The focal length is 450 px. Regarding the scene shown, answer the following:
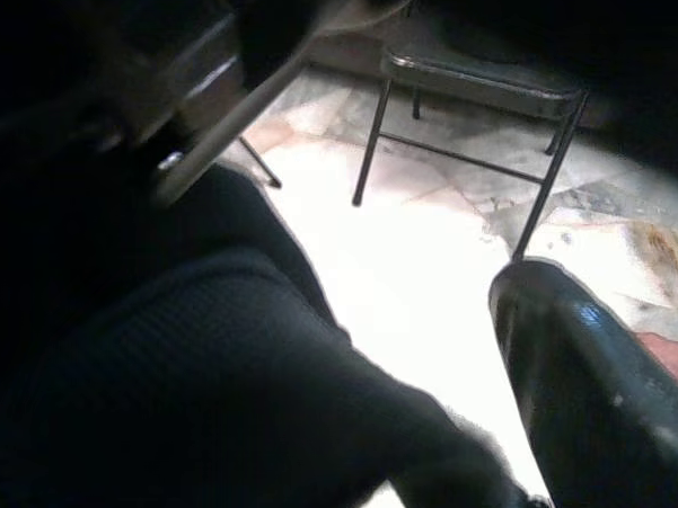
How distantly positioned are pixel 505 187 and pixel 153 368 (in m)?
1.145

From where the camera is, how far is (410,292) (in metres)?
0.929

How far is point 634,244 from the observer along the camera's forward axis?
0.980 meters

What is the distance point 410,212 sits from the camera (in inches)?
41.83

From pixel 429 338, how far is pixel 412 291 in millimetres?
109

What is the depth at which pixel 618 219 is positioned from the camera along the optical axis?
1.025m

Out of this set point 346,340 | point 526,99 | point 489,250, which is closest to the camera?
point 346,340

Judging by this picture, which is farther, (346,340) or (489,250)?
(489,250)

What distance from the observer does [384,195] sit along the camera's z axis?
43.17 inches

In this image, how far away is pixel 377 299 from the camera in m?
0.920

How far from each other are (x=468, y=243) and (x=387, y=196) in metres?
0.226

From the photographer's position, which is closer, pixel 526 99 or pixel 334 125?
pixel 526 99

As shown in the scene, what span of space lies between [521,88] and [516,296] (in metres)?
0.758

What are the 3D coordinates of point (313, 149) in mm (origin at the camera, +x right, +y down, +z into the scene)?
(-68, -279, 1202)

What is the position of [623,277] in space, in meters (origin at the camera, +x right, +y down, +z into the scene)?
(0.591, 0.049, 0.932)

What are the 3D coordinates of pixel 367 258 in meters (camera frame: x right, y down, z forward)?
(0.062, 0.010, 0.982)

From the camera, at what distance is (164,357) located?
0.205 ft

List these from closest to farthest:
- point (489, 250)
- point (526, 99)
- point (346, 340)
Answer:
point (346, 340) → point (526, 99) → point (489, 250)

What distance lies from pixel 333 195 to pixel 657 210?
2.478 feet

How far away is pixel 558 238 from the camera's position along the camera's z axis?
1000 millimetres

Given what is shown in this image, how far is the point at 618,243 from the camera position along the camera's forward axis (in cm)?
98.4

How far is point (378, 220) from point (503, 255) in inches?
11.28

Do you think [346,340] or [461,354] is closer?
[346,340]
